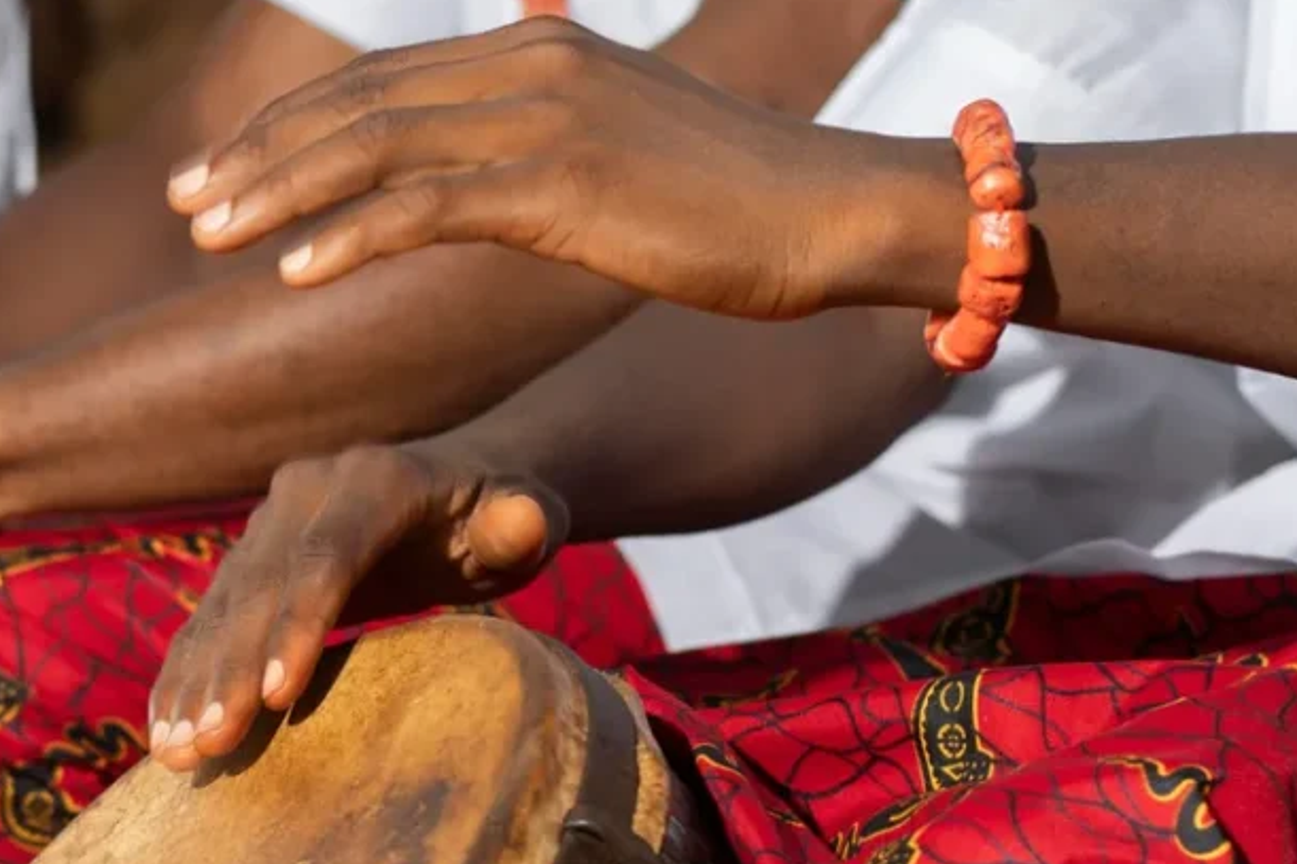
Input: Depth to the orange beaded bracelet at x=986, y=243, please. [feet] Roughly is fine.
Output: 4
